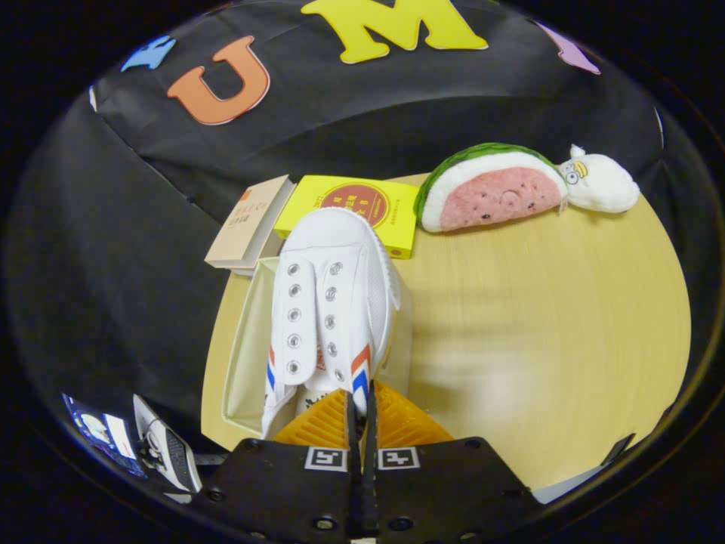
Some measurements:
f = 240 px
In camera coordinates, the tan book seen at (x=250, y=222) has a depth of 48 centimetres.
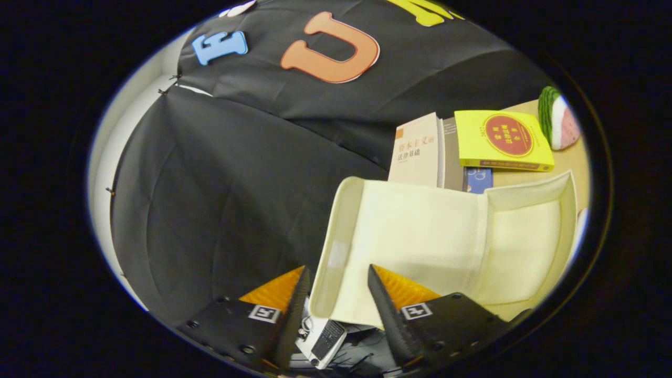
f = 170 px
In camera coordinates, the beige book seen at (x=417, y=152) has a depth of 42 centimetres.
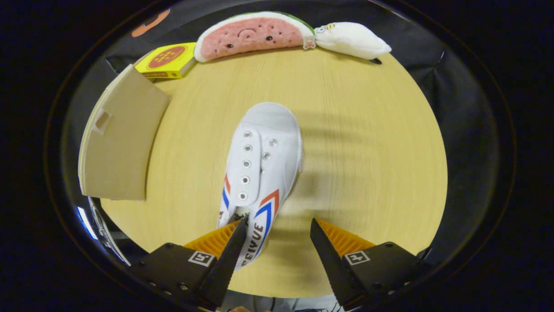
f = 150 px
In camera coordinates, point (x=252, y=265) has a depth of 14 centimetres.
